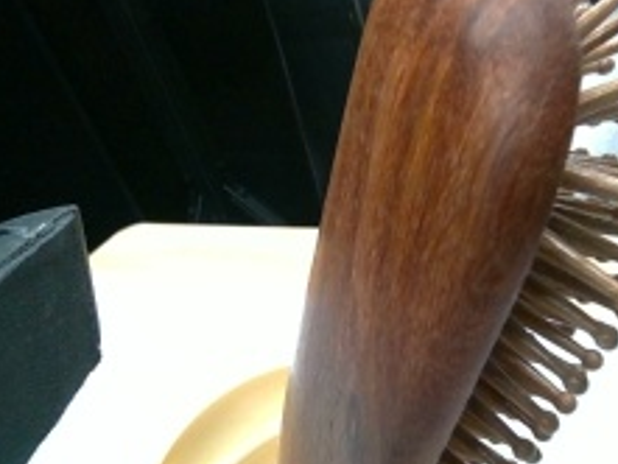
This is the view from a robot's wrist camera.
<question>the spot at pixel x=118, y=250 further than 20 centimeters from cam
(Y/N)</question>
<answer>Y</answer>
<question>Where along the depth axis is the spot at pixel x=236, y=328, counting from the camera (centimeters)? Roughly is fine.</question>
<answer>40 centimeters</answer>
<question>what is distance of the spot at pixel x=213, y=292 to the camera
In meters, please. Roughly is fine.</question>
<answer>0.44 meters</answer>
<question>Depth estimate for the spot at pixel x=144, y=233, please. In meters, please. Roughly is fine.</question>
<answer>0.61 meters</answer>
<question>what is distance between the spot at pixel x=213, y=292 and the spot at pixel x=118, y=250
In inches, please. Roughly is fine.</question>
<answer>8 inches</answer>
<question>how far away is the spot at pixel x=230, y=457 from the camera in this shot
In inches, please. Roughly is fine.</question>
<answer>8 inches</answer>
